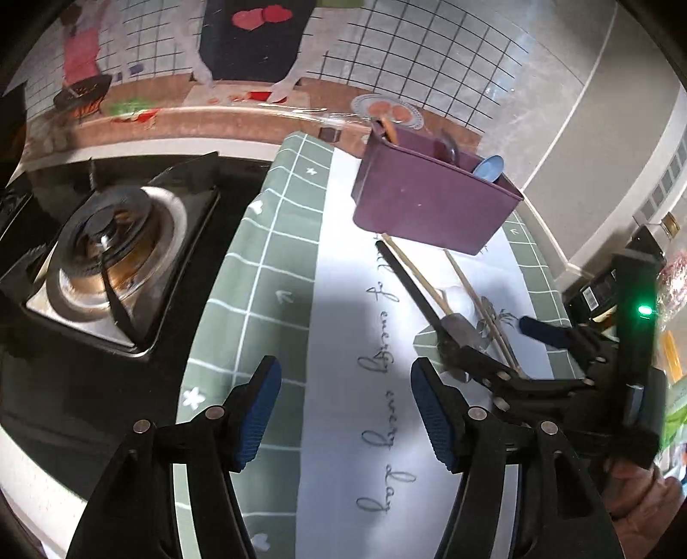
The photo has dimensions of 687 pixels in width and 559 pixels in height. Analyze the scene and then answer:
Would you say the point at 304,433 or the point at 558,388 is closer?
the point at 558,388

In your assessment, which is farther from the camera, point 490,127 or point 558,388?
point 490,127

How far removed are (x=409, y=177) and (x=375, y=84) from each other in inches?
8.13

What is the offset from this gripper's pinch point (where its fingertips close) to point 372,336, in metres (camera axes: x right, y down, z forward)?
(0.023, 0.003, 0.088)

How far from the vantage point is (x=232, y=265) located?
201mm

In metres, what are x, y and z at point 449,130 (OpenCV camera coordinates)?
(0.173, -0.264, 0.352)

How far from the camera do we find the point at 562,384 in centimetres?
11.1

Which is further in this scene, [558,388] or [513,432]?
[558,388]

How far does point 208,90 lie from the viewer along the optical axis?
28.3 cm

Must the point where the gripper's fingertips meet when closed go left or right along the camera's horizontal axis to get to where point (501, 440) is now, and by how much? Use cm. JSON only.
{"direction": "right", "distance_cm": 4.6}

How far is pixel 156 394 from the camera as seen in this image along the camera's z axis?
0.448 ft

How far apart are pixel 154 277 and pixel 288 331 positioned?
0.411 ft

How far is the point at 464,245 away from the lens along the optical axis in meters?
0.309

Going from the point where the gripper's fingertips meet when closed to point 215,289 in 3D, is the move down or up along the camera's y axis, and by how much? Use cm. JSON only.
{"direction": "up", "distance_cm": 3.6}

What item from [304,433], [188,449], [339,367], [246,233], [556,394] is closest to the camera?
[188,449]

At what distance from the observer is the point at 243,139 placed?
1.163 ft

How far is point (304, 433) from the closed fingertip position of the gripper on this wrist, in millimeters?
69

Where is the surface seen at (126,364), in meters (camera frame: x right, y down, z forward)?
(-0.161, 0.054, 0.139)

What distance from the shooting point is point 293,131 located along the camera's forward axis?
0.352 meters

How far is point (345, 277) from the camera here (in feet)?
0.805

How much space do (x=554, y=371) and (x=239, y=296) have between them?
0.366 meters

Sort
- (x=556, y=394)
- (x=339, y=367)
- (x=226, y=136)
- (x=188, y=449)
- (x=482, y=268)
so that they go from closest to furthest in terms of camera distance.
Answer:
1. (x=188, y=449)
2. (x=556, y=394)
3. (x=339, y=367)
4. (x=482, y=268)
5. (x=226, y=136)

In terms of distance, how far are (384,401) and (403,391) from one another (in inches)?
0.78

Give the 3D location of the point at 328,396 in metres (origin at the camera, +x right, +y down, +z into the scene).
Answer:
(-0.012, 0.074, 0.176)

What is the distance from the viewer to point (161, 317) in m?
0.165

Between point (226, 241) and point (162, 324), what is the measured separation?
9.9cm

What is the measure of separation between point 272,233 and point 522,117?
0.454 metres
